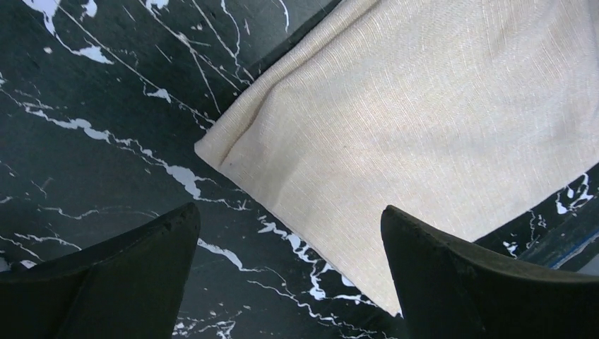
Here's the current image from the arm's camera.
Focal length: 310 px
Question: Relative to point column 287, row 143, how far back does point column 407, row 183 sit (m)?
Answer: 0.040 m.

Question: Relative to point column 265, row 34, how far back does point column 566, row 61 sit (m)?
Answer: 0.050 m.

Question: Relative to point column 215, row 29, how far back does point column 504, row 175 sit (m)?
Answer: 0.112 m.

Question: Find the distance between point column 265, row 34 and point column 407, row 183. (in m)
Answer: 0.149 m.

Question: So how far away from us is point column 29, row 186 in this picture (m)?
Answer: 0.165 m.

